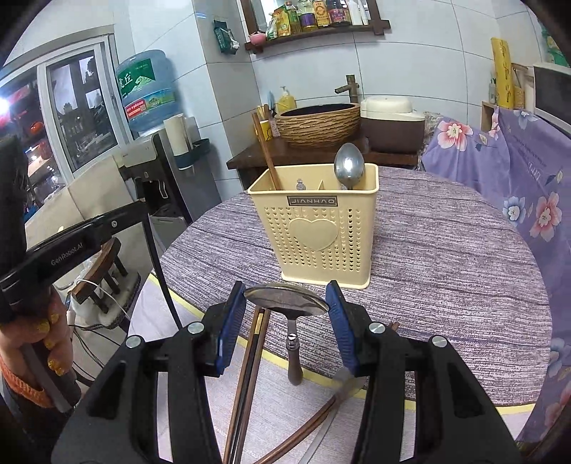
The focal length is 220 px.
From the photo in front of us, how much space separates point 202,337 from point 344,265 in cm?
23.0

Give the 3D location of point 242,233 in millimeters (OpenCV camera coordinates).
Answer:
(-92, 8, 453)

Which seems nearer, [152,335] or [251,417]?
[251,417]

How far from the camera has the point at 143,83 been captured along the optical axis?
63.2cm

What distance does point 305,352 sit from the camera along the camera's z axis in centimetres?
23.3

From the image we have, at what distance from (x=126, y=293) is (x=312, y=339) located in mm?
610

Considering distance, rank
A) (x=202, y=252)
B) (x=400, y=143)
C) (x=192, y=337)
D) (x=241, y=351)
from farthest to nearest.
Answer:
(x=400, y=143) > (x=202, y=252) > (x=241, y=351) > (x=192, y=337)

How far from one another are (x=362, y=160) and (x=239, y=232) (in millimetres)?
306

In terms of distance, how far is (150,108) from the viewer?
712 millimetres

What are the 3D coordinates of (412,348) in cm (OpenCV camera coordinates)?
(4.7, 4.4, 6.3)

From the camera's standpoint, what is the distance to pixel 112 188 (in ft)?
2.740

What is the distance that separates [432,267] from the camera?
10.92 inches

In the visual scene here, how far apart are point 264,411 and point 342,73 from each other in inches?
50.19

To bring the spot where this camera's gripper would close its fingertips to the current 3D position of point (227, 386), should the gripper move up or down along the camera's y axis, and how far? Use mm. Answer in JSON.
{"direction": "down", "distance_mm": 152}

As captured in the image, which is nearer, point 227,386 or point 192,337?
point 192,337

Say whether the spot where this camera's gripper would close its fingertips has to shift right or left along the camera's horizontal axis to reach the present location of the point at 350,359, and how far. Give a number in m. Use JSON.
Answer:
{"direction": "right", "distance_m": 0.022}

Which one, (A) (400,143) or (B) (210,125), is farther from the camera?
(B) (210,125)

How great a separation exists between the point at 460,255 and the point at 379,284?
0.520 ft

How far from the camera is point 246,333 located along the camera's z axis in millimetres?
269

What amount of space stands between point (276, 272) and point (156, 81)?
0.957 metres

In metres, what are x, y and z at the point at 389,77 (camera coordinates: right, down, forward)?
(0.522, -0.768, 0.822)

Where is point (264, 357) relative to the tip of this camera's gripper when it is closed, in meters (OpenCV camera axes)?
(-0.027, 0.119, 0.107)

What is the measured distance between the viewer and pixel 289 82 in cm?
102.2

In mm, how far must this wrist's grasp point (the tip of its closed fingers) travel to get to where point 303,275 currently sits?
187

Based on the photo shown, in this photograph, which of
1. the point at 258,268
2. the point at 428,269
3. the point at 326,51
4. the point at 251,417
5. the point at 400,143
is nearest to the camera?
the point at 251,417

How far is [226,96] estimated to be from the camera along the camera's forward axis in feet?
2.877

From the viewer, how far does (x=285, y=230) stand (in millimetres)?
263
